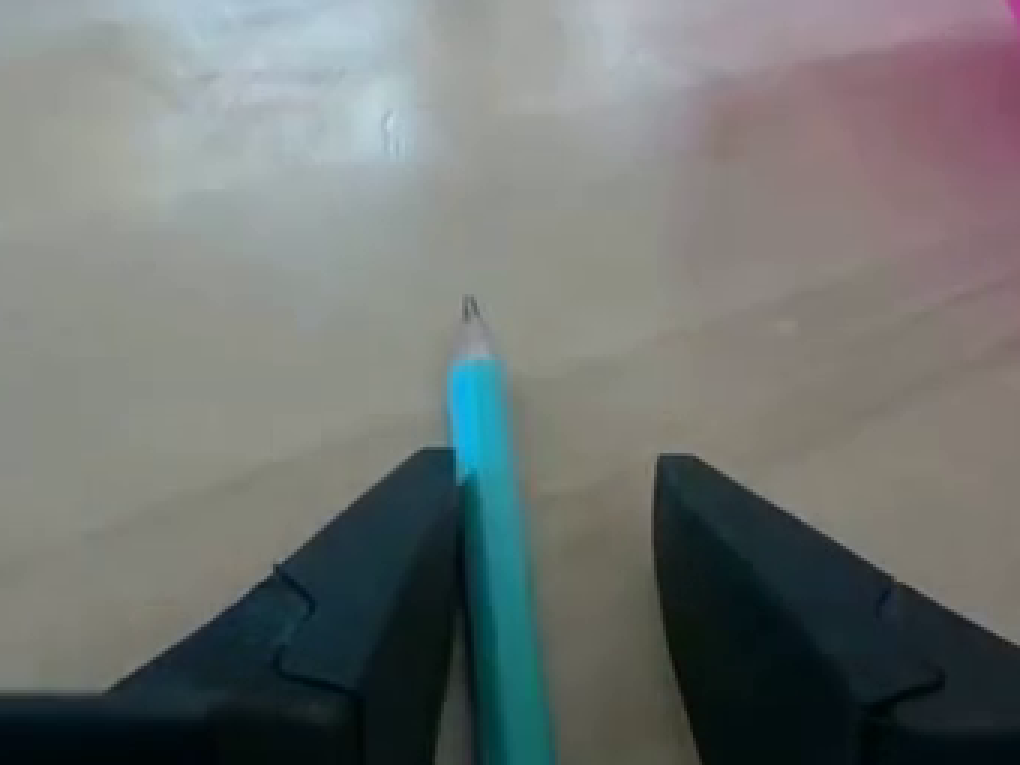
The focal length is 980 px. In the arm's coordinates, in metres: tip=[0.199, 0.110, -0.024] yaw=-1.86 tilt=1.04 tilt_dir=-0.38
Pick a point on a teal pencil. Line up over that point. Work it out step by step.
Teal pencil: pixel (496, 544)
Where the gripper would land: (561, 506)
Offset right in the image ≈ -0.010 m
Offset up in the image ≈ -0.013 m
Image right, in the arm's axes = (cos(yaw), sin(yaw)) = (cos(-1.86), sin(-1.86)) = (-0.285, -0.958)
Image up, in the arm's axes = (-sin(yaw), cos(yaw)) = (0.958, -0.285)
Move = offset right × image right + offset up × image up = -0.010 × (-0.285, -0.958) + (-0.013) × (0.958, -0.285) = (-0.010, 0.013) m
New position = tip + move = (0.199, 0.110) + (-0.010, 0.013) = (0.189, 0.123) m
Length of the move = √((-0.010)² + 0.013²) = 0.016 m
Already lined up (within 0.02 m)? 0.016 < 0.02, so yes
